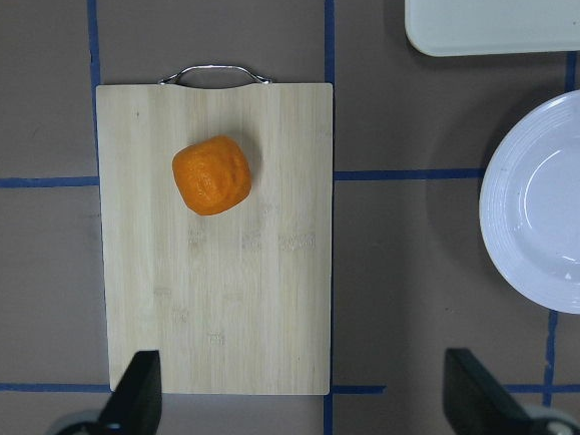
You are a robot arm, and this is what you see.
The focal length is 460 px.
- Is the straight-line distance from the robot's fingertips to the orange at (211,169) at most 18 cm? Yes or no?
- No
- Moving the gripper 70 cm ahead, are its fingertips left short of the metal handle? Yes or no?
- No
- quick one: in the image, would the round plate at (530,196) go down or up to get to the metal handle?
- Up
- Across the image, toward the metal handle, which way does the round plate at (530,196) need to go? Left or right?
- Left
